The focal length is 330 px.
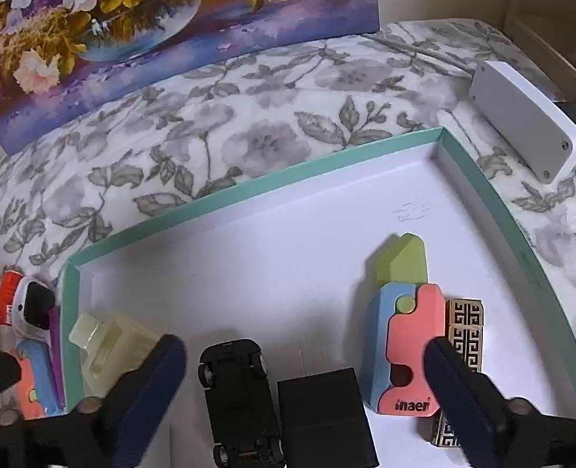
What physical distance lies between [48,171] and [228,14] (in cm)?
28.1

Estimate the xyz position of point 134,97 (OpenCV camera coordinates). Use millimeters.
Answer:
(-191, -170, 347)

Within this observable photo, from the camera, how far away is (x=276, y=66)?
315 millimetres

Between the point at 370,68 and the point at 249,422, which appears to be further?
the point at 370,68

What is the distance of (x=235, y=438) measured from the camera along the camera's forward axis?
13.3cm

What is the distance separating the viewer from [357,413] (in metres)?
0.127

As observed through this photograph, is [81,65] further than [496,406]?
Yes

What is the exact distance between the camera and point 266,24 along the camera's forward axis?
316mm

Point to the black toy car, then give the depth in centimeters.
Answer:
(241, 409), 13.9 centimeters

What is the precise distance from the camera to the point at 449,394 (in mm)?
78

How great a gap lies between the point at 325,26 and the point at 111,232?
0.314 m

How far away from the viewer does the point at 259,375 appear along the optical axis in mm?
147

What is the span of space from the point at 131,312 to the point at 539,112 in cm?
33.0

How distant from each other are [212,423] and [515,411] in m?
0.135

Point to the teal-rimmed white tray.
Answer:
(493, 199)

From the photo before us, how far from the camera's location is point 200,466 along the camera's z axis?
14.6 cm

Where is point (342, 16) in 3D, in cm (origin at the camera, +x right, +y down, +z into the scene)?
(5.9, -25.2, 31.2)

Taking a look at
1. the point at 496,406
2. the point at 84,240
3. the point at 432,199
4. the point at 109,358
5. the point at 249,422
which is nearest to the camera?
the point at 496,406

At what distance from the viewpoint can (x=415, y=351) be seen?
0.142m
